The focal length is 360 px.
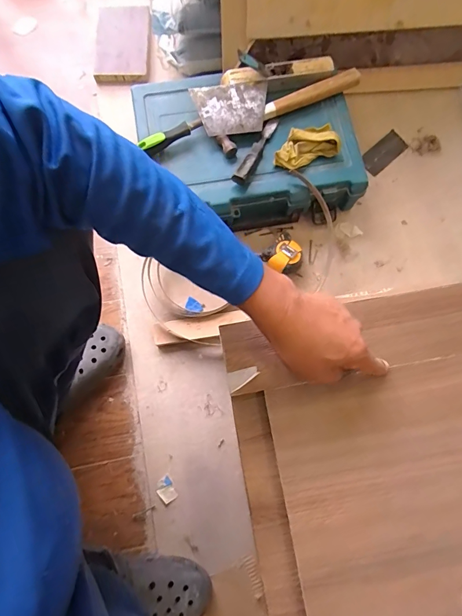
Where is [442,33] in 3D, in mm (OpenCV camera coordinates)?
(421, -547, 709)

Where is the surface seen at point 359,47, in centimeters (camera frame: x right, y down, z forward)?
(26.3, -53.4, 73.0)

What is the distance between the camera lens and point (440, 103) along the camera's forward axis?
31.84 inches

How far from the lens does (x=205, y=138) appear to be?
2.194 feet

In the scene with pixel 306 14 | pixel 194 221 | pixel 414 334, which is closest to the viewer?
pixel 194 221

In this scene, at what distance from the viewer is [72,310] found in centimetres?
34.2

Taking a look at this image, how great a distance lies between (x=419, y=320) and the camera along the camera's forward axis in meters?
0.441

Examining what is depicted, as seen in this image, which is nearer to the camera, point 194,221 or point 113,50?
point 194,221

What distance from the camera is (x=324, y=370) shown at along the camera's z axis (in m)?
0.348

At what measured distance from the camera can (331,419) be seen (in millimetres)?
413

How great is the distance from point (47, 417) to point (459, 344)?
19.27 inches

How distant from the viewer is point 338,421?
41.2cm

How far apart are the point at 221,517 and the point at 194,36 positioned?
950 mm

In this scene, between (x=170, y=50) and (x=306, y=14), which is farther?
(x=170, y=50)

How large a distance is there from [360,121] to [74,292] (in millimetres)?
752

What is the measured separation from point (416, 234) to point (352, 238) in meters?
0.138

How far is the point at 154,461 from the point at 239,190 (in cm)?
51.4

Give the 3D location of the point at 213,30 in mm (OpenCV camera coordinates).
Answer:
(-37, -575, 736)

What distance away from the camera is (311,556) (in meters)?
0.378

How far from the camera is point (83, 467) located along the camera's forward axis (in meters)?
0.638

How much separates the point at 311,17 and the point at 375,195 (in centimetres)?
36.0

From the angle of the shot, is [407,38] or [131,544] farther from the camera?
[407,38]

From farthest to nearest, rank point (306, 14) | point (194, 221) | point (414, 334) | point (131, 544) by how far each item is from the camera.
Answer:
point (306, 14) → point (131, 544) → point (414, 334) → point (194, 221)
